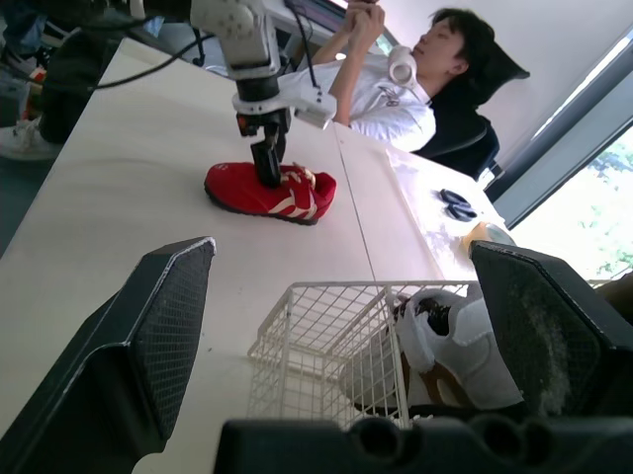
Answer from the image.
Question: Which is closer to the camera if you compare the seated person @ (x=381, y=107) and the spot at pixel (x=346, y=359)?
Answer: the spot at pixel (x=346, y=359)

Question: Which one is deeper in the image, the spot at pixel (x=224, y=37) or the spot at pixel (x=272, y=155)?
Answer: the spot at pixel (x=272, y=155)

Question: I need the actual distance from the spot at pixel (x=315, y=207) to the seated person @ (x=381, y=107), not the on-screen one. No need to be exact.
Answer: approximately 58 centimetres

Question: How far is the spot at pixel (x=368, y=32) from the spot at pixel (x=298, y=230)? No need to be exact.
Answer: approximately 66 centimetres

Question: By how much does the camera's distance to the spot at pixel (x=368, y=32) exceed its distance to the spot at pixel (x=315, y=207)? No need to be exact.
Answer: approximately 45 centimetres

